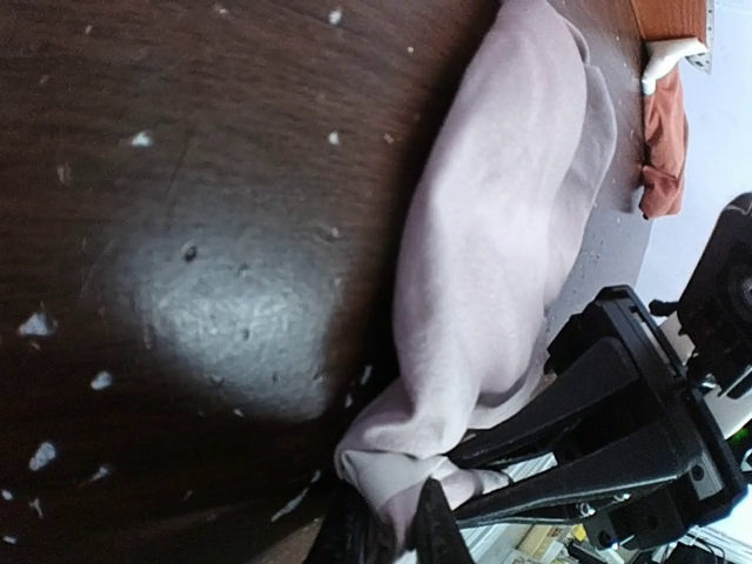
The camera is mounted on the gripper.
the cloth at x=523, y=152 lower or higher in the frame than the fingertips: higher
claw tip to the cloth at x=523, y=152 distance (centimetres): 9
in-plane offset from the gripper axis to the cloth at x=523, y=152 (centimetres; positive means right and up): [3, 8]
